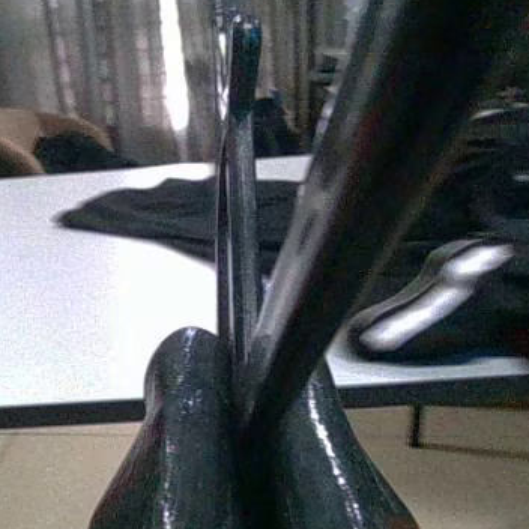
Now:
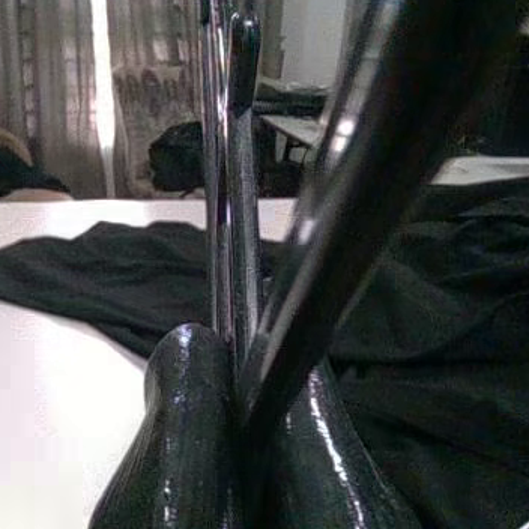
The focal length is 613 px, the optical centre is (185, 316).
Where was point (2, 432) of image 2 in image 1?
[91, 292]
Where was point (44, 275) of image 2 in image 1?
[118, 213]
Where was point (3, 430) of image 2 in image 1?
[92, 291]
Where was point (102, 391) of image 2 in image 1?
[154, 271]
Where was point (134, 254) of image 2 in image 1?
[184, 197]
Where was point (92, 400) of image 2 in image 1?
[147, 276]
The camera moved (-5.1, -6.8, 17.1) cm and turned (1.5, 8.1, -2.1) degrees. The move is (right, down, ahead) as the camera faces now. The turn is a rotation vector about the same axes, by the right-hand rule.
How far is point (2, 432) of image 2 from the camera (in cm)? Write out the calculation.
In image 1: (91, 292)
Lens distortion: small
Corrected for the turn = (91, 292) rotated by (-1.5, -8.1, 2.1) degrees = (1, 302)
Shift in y = 302 - 432 = -130 px
Pixels from centre = 302 - 316 = -14 px
Depth = (focal length * move down - pixels from centre * move ahead) / shift = (613 * (-6.8) - (-14) * 17.1) / (-130) = (-4168.4 - (-239.4)) / (-130) = -3929 / (-130) = 30.2 cm
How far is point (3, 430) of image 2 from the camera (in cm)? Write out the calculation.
In image 1: (92, 291)
Lens distortion: small
Corrected for the turn = (92, 291) rotated by (-1.5, -8.1, 2.1) degrees = (2, 301)
Shift in y = 301 - 430 = -129 px
Pixels from centre = 301 - 316 = -15 px
Depth = (focal length * move down - pixels from centre * move ahead) / shift = (613 * (-6.8) - (-15) * 17.1) / (-129) = (-4168.4 - (-256.5)) / (-129) = -3911.9 / (-129) = 30.3 cm
